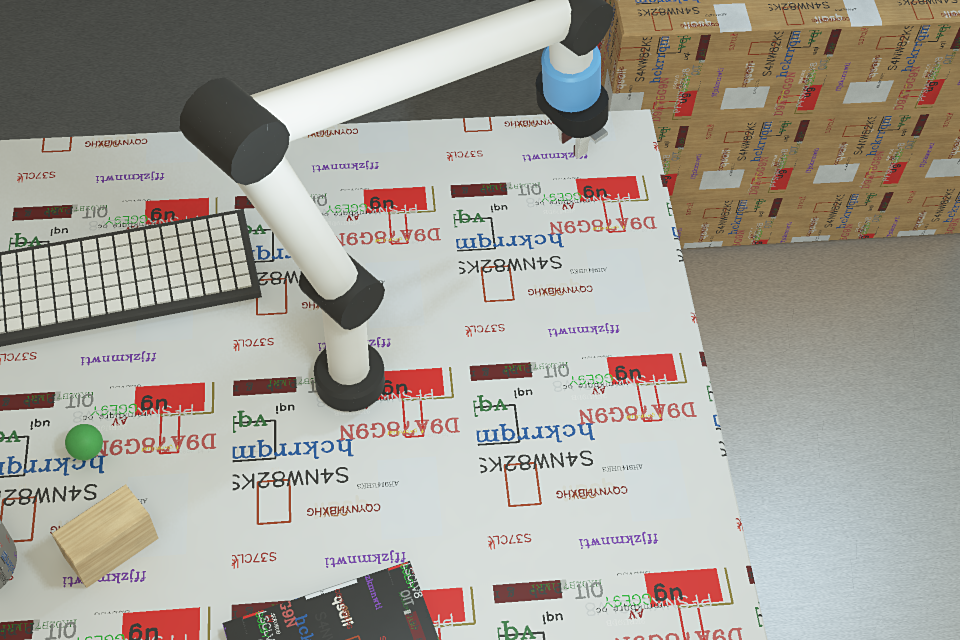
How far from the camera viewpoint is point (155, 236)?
1628mm

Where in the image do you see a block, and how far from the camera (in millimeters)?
(105, 535), 1361 millimeters

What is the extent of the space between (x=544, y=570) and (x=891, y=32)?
1389mm

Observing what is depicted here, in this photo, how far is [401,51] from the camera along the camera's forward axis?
1195 millimetres

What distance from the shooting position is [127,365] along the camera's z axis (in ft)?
5.068

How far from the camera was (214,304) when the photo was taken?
1589mm

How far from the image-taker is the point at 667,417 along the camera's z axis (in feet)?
5.022

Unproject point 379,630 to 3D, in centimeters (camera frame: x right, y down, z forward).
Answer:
(-10.2, 31.4, 136.0)

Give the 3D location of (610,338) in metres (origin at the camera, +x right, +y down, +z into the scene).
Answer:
(0.154, 0.022, 1.588)

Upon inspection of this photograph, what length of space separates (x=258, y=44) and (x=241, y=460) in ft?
6.128

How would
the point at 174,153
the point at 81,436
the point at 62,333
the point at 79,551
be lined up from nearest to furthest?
1. the point at 79,551
2. the point at 81,436
3. the point at 62,333
4. the point at 174,153

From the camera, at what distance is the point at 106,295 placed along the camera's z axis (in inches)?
62.10

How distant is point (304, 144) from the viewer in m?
1.740

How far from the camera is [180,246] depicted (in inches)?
63.96

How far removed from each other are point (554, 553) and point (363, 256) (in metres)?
0.447

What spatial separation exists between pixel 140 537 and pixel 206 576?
80 millimetres

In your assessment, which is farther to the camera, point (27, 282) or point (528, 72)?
point (528, 72)

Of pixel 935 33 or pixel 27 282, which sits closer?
pixel 27 282
